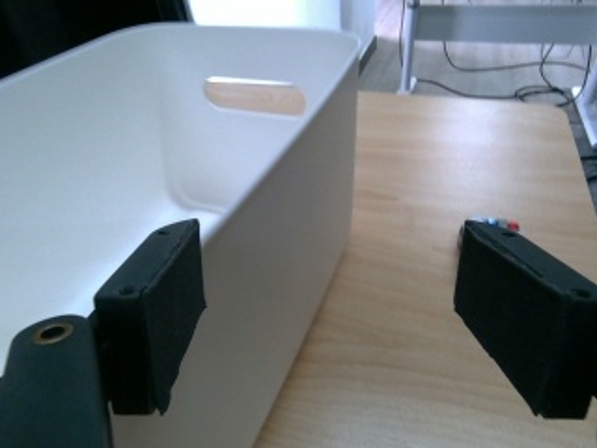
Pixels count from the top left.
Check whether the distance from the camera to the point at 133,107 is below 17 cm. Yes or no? no
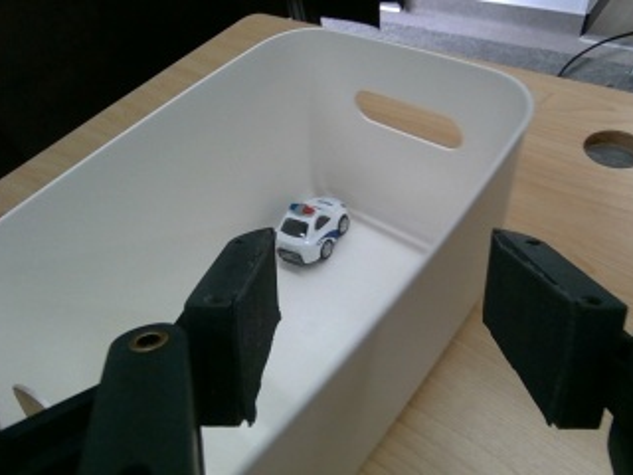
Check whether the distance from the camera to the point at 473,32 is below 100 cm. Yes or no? no
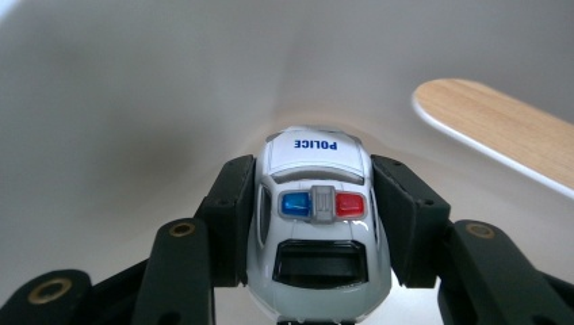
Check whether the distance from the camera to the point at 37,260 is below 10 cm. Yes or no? no
